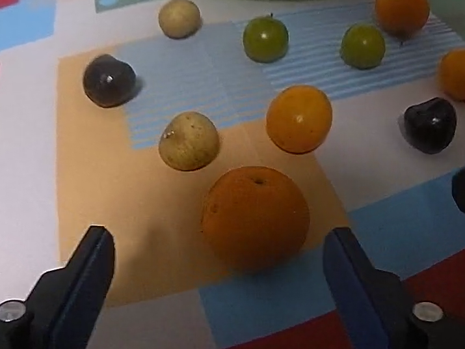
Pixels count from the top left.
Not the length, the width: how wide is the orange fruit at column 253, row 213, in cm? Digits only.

3.9

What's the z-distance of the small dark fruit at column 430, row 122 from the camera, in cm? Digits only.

17.9

